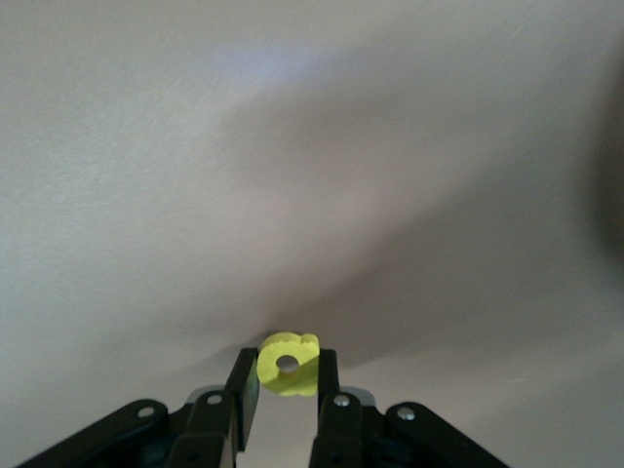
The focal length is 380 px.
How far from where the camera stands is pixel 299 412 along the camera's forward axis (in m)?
0.184

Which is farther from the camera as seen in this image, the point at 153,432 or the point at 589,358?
the point at 589,358

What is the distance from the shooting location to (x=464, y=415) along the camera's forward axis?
18.4cm

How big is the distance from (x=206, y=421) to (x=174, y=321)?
7.3cm

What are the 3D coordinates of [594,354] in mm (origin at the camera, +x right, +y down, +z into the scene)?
(130, 55, 174)

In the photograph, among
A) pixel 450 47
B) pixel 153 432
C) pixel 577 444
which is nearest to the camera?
pixel 153 432

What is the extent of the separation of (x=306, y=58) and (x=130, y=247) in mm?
107

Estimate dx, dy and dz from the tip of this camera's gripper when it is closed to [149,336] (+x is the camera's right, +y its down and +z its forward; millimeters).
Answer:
(-65, -13, 10)

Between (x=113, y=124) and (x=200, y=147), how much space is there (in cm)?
3.5

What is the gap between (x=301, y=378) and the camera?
0.494 ft

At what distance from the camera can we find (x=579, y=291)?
165 millimetres

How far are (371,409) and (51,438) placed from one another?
6.81 inches

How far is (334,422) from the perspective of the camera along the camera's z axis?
10.5cm

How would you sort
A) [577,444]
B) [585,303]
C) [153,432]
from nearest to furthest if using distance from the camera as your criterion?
[153,432]
[585,303]
[577,444]

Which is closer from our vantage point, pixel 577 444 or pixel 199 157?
pixel 199 157

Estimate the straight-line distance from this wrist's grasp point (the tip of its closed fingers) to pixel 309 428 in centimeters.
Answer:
4.4

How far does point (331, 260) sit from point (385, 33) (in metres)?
0.090

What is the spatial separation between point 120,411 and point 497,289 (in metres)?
0.151

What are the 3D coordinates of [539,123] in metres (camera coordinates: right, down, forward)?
(0.088, -0.044, 0.146)

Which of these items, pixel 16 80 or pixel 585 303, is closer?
pixel 16 80

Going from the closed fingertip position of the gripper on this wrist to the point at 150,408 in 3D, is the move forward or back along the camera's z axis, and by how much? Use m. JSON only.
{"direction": "back", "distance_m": 0.052}

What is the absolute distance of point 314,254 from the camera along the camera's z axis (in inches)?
6.36

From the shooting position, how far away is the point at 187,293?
0.548 ft

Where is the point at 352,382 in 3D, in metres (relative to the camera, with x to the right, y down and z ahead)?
(0.018, 0.070, 0.179)

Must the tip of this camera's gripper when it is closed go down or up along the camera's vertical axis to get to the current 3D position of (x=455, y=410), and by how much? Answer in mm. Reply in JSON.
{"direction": "down", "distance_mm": 26}

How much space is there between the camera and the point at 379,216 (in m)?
0.157

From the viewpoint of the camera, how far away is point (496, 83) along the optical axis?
0.466 feet
